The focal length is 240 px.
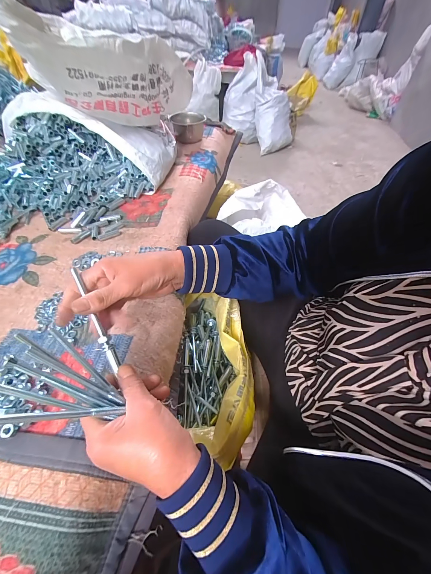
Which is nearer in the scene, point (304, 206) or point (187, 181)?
point (187, 181)

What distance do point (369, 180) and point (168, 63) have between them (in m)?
1.641

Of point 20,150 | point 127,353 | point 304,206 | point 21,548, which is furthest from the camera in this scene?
point 304,206

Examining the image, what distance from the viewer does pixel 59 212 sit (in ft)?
1.792

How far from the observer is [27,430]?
0.899 feet

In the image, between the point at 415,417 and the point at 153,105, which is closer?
the point at 415,417

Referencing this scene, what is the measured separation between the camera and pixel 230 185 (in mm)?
1420

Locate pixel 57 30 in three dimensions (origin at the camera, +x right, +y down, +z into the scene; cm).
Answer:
(-25.8, -41.8, 39.9)

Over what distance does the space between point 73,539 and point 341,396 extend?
276 millimetres

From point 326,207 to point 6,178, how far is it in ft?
4.876

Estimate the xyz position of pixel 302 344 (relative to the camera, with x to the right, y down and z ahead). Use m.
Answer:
(0.127, 0.084, 0.352)

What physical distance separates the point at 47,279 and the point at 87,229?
0.469 ft

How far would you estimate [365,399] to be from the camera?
212 mm

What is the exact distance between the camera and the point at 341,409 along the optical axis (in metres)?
0.240

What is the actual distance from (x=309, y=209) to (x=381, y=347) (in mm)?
1459

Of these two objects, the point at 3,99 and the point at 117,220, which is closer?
the point at 117,220

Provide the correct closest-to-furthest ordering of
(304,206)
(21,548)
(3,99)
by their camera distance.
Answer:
(21,548), (3,99), (304,206)

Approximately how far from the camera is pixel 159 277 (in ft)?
0.919

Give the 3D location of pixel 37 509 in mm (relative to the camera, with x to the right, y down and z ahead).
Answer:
(-160, 200, 221)

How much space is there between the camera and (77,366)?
0.322m

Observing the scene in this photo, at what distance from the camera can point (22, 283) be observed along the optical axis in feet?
1.396

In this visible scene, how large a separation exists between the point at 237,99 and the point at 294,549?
8.392ft

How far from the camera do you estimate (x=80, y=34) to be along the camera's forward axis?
412 millimetres
